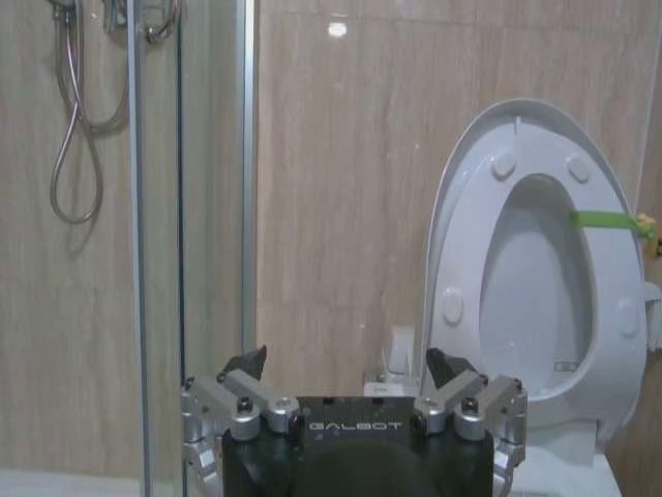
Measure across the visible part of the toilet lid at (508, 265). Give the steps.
True span ≈ 38.9 cm
Edges: (428, 260), (640, 274)
Span in pixels = sqrt((640 - 428)^2 + (274 - 260)^2) = 212 px
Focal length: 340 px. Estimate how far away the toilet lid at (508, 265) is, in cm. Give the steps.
Depth = focal length * true span / span in pixels = 340 * 38.9 / 212 = 62.4 cm
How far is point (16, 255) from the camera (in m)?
0.979
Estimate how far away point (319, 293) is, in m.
0.980
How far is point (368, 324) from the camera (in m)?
0.980
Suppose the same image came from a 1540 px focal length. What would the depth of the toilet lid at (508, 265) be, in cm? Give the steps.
Depth = focal length * true span / span in pixels = 1540 * 38.9 / 212 = 282.6 cm
